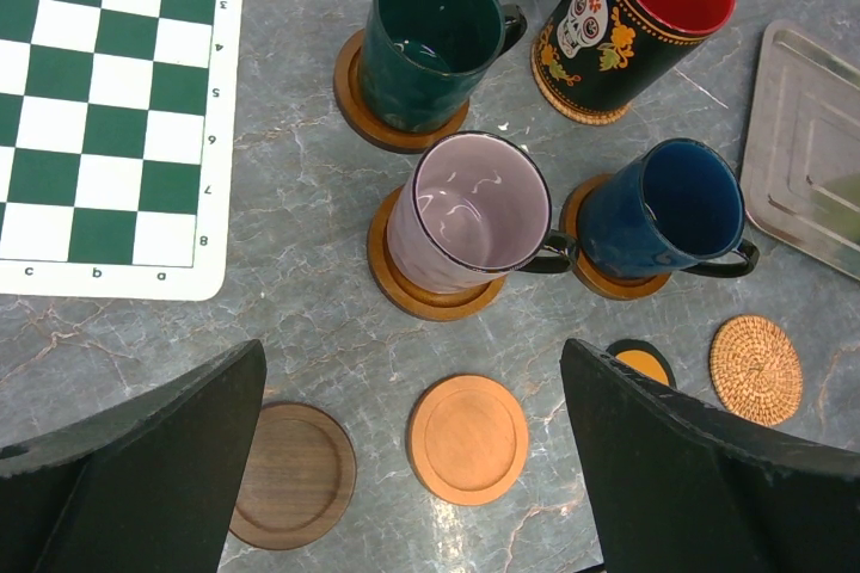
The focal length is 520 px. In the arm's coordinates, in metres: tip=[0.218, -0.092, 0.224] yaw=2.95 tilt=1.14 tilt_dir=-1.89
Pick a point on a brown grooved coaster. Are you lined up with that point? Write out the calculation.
Brown grooved coaster: at (296, 490)
Where the gripper would land if lowered vertically: (331, 390)
Error right in the image ≈ -0.021 m
Error up in the image ≈ -0.062 m
Image right, in the arm's axes = (cos(yaw), sin(yaw)) = (cos(2.95), sin(2.95)) = (-0.982, 0.190)
Image up, in the arm's axes = (-sin(yaw), cos(yaw)) = (-0.190, -0.982)
Move = error right × image right + error up × image up = -0.021 × (-0.982, 0.190) + (-0.062) × (-0.190, -0.982) = (0.032, 0.057) m
Goal = tip + move = (0.218, -0.092) + (0.032, 0.057) = (0.250, -0.035) m
Distance to move = √(0.032² + 0.057²) = 0.065 m
Lined up (within 0.02 m)? 0.065 ≥ 0.02, so no
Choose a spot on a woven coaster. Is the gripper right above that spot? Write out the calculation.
Woven coaster: at (754, 357)
Where the gripper would land if lowered vertically: (331, 390)
Error right in the image ≈ 0.367 m
Error up in the image ≈ 0.030 m
Image right, in the arm's axes = (cos(yaw), sin(yaw)) = (cos(2.95), sin(2.95)) = (-0.982, 0.190)
Image up, in the arm's axes = (-sin(yaw), cos(yaw)) = (-0.190, -0.982)
Move = error right × image right + error up × image up = 0.367 × (-0.982, 0.190) + 0.030 × (-0.190, -0.982) = (-0.366, 0.040) m
Goal = tip + move = (0.218, -0.092) + (-0.366, 0.040) = (-0.148, -0.052) m
Distance to move = √((-0.366)² + 0.040²) = 0.368 m
Lined up (within 0.02 m)? 0.368 ≥ 0.02, so no
